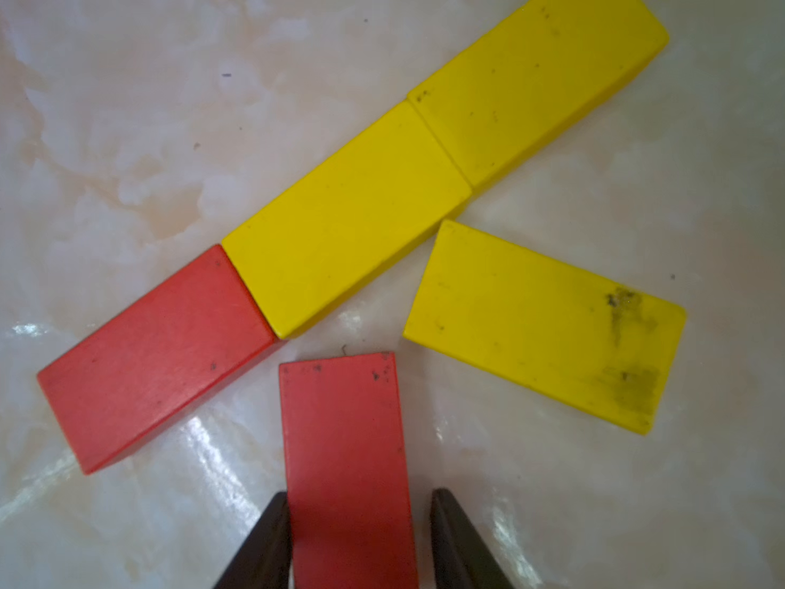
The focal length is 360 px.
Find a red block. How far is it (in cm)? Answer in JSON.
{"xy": [356, 578], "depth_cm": 8.2}
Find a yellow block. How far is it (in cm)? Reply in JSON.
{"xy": [520, 314], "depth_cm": 9.3}
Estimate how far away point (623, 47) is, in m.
0.093
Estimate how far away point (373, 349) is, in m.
0.108
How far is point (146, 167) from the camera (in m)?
0.116
